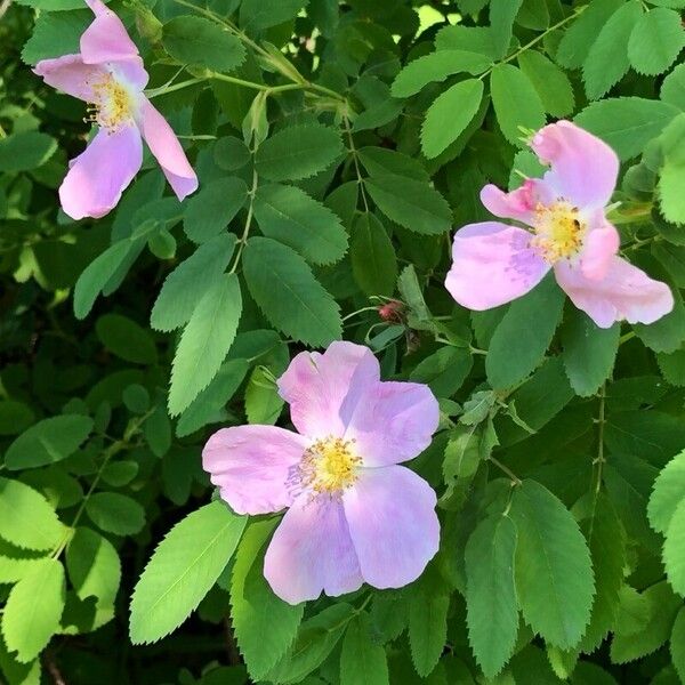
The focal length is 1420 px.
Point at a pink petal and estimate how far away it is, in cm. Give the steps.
Position in the image: (392, 525)
Opposite edges: (386, 466), (399, 587)
Size in the image = √((399 − 386)² + (587 − 466)²) = 122 px
True size ≈ 2.6 cm
Depth = focal length × true size ÷ size in the image = 1420 × 2.6 ÷ 122 = 30.3 cm
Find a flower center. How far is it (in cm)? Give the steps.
Position in the image: (557, 231)
Opposite edges: (556, 260), (558, 200)
Size in the image = √((558 − 556)² + (260 − 200)²) = 60 px
True size ≈ 1.2 cm
Depth = focal length × true size ÷ size in the image = 1420 × 1.2 ÷ 60 = 28.4 cm
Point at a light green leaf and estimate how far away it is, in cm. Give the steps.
Position in the image: (551, 566)
Opposite edges: (533, 481), (567, 649)
Size in the image = √((567 − 533)² + (649 − 481)²) = 171 px
True size ≈ 3.5 cm
Depth = focal length × true size ÷ size in the image = 1420 × 3.5 ÷ 171 = 29.1 cm
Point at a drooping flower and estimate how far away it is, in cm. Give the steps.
Position in the image: (337, 477)
Opposite edges: (332, 343), (339, 594)
Size in the image = √((339 − 332)² + (594 − 343)²) = 251 px
True size ≈ 5.3 cm
Depth = focal length × true size ÷ size in the image = 1420 × 5.3 ÷ 251 = 30.0 cm
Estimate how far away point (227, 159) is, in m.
0.339
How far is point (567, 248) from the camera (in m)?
0.273
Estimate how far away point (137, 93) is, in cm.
31.7
